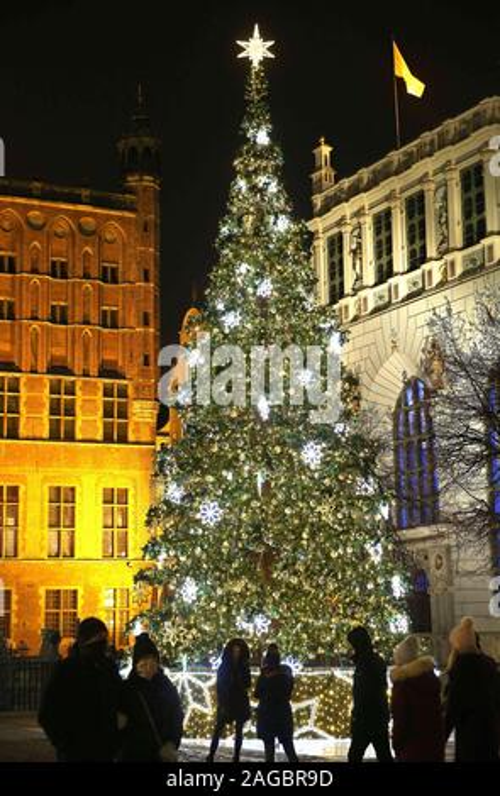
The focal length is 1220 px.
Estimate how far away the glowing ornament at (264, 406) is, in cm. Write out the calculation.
Endpoints: (261, 395), (266, 420)
Real size ~ 38.9 cm
Size in the image = sqrt((266 - 261)**2 + (420 - 395)**2) = 25 px
Distance from the camera = focal length * real size / size in the image = 1220 * 38.9 / 25 = 1898.3 cm
